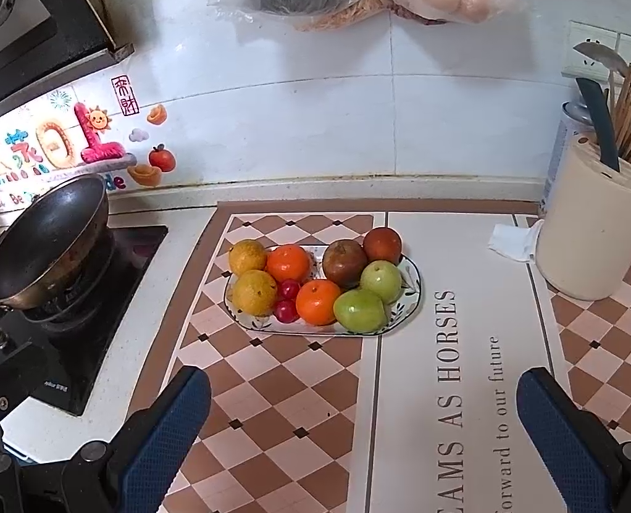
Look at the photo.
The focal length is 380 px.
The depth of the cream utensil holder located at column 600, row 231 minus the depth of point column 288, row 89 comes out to -0.184 meters.
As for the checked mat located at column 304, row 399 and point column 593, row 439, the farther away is the checked mat located at column 304, row 399.
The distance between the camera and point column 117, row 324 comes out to 0.575 meters.
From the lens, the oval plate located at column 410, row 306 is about 0.488 meters away.
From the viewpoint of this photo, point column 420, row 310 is 0.506 meters away.
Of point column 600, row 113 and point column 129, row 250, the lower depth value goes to point column 600, row 113.
